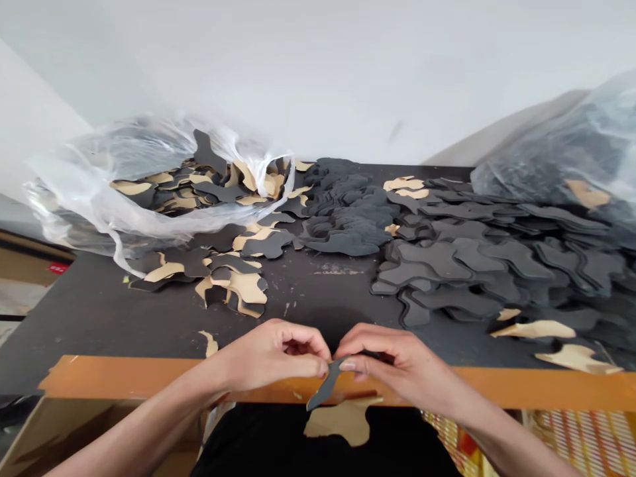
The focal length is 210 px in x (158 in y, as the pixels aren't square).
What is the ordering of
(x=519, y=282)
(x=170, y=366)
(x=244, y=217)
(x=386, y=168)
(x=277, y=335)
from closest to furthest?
1. (x=277, y=335)
2. (x=170, y=366)
3. (x=519, y=282)
4. (x=244, y=217)
5. (x=386, y=168)

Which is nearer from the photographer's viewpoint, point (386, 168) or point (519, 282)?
point (519, 282)

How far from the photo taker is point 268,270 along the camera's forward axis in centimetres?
33.7

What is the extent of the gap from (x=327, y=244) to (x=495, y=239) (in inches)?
9.69

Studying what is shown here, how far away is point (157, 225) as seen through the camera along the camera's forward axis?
264mm

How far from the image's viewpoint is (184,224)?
291 millimetres

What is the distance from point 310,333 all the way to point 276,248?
183 millimetres

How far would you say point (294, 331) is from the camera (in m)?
0.21

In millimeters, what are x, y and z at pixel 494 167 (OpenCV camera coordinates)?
(373, -198, 465)

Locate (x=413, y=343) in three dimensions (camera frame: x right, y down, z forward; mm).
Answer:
(92, 133, 200)

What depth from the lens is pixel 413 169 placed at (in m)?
0.54

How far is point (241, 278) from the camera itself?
0.969ft

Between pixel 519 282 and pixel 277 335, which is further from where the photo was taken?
pixel 519 282

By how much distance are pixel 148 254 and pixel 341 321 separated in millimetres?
324

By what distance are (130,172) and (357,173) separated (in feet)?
1.20

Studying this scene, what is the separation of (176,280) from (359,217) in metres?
0.32

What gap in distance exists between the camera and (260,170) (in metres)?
0.33

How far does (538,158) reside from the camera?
1.187ft

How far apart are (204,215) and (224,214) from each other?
33 millimetres

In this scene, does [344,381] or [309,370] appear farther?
[344,381]

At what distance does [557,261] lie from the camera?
289mm

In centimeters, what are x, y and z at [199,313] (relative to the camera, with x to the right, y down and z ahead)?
(-16.6, 13.9, 28.2)

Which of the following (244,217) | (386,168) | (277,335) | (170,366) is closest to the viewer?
(277,335)
